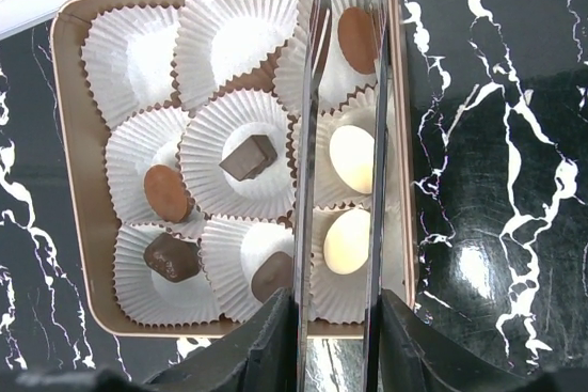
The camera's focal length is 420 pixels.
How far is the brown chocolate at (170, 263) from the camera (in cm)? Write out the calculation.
Real size: about 2.6 cm
Opposite edges: (165, 278), (179, 240)
Size in the image = sqrt((179 - 165)^2 + (278 - 240)^2) = 40 px
Distance = focal length * real size / size in the image = 420 * 2.6 / 40 = 27.3 cm
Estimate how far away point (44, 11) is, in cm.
28.6
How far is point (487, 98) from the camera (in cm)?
23.0
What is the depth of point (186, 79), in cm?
23.8
